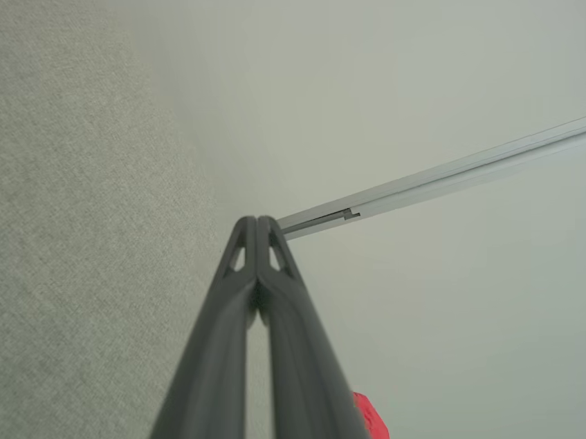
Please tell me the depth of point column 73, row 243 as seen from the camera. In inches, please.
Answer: About 7.3in
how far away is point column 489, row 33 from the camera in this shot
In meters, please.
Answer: About 0.581m
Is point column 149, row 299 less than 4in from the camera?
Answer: Nope
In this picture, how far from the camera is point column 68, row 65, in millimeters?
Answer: About 227mm
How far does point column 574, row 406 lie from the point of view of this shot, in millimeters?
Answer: About 873mm
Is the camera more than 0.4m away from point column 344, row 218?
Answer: Yep
